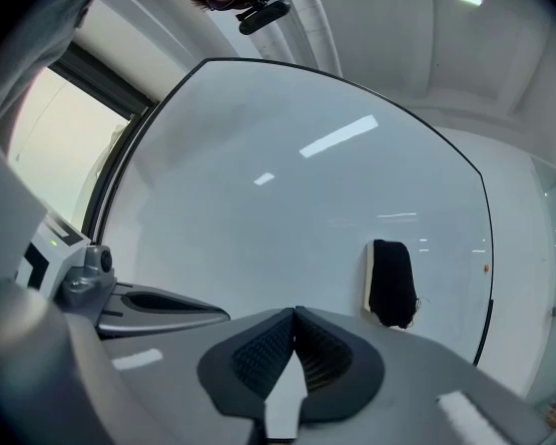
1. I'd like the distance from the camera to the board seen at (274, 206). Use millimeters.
Around 232 millimeters
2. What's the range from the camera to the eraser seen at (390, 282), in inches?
Around 6.8 inches
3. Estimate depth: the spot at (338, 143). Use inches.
Around 10.6 inches
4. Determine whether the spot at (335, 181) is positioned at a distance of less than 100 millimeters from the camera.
No
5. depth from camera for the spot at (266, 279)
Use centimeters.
Around 20.8 centimeters
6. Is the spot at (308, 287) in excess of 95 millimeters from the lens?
Yes
